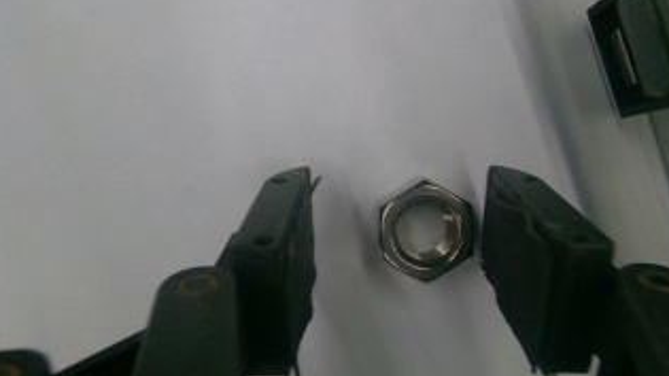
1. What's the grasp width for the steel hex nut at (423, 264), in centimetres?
2.2cm
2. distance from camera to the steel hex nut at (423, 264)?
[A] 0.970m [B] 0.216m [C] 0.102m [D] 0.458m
C
